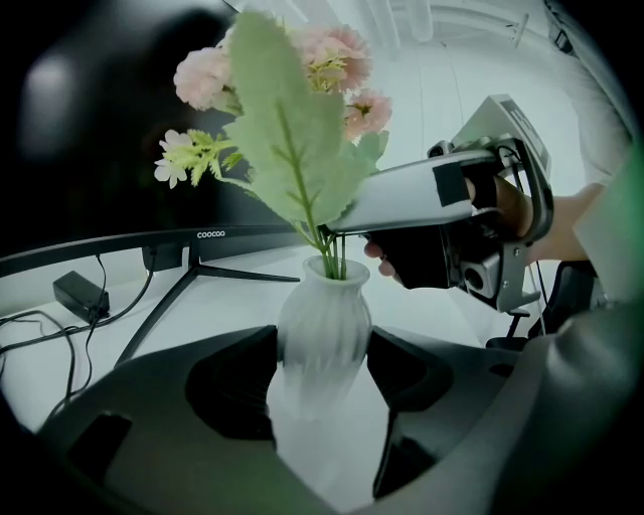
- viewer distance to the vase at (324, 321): 0.07 m
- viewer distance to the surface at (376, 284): 0.39 m
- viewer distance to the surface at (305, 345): 0.07 m
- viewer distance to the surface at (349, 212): 0.07 m
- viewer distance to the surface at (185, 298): 0.19 m
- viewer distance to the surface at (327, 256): 0.08 m
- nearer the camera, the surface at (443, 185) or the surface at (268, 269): The surface at (443, 185)
